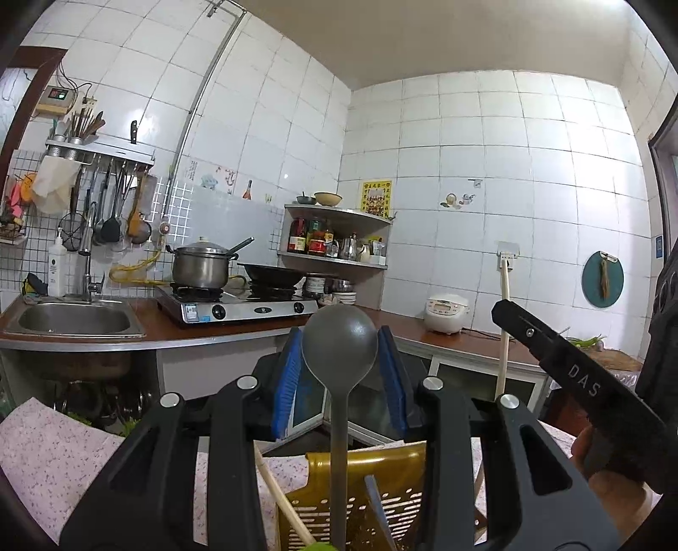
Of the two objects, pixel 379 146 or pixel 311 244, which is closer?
pixel 311 244

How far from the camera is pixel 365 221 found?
1.781m

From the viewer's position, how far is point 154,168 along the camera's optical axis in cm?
95.3

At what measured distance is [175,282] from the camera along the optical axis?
87.5cm

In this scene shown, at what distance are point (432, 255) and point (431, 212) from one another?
0.296 meters

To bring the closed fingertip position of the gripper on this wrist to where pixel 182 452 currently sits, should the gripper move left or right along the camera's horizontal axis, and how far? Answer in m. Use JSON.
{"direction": "left", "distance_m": 0.045}

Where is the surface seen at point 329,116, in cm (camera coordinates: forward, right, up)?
(191.4, -7.5, 127.9)

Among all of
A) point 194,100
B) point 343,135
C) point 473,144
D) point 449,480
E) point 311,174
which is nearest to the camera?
point 449,480

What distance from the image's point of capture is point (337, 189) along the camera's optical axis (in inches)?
83.39

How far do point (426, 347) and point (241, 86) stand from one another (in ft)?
5.783

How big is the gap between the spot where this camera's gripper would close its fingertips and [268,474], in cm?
11.7

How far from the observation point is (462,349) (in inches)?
39.08

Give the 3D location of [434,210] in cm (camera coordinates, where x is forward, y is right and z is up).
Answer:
(164.1, 63.9, 40.5)

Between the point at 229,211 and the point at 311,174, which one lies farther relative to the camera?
the point at 311,174

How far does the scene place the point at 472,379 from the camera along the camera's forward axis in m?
0.939

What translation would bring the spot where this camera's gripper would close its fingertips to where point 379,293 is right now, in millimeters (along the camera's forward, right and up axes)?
(1710, 287, -124)

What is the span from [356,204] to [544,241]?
4.573ft

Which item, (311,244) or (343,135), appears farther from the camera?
(343,135)

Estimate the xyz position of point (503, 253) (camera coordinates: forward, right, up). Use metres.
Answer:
(1.363, 1.002, 0.106)

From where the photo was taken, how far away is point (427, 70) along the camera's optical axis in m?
1.608

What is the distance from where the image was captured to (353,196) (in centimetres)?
202.1

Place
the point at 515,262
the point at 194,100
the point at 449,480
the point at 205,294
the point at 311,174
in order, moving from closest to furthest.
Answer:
the point at 449,480 → the point at 205,294 → the point at 194,100 → the point at 515,262 → the point at 311,174

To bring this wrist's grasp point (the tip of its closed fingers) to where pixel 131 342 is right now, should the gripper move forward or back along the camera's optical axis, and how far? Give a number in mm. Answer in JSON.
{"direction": "forward", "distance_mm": 400}

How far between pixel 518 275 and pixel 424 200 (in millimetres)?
798

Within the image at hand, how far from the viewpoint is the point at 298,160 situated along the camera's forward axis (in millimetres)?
1731

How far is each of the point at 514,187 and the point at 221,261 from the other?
1.683m

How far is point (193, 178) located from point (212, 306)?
74.0cm
